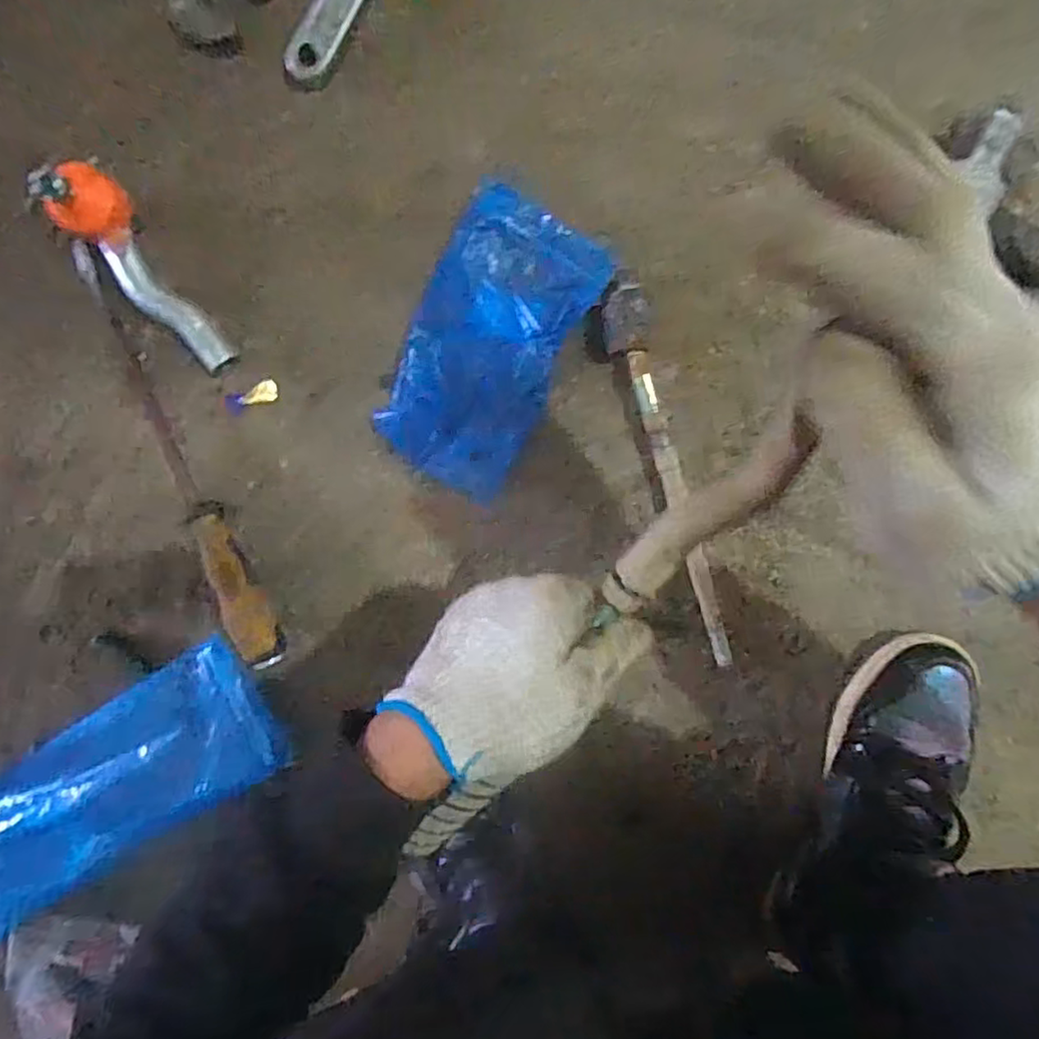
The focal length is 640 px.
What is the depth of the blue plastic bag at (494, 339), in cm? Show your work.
Edge pixels: (552, 214), (421, 473)
True size across the view ≈ 20.3 cm
Apparent size = √((552 - 421)² + (473 - 214)²) = 290 px
Distance from the camera = focal length × true size / apparent size = 640 × 20.3 / 290 = 44.8 cm
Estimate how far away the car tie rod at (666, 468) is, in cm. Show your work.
Edge pixels: (622, 270), (719, 668)
True size across the view ≈ 28.7 cm
Apparent size = √((719 - 622)² + (668 - 270)²) = 410 px
Distance from the camera = focal length × true size / apparent size = 640 × 28.7 / 410 = 44.8 cm
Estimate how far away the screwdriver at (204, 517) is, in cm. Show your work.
Edge pixels: (71, 254), (275, 664)
True size across the view ≈ 32.6 cm
Apparent size = √((275 - 71)² + (664 - 254)²) = 458 px
Distance from the camera = focal length × true size / apparent size = 640 × 32.6 / 458 = 45.6 cm
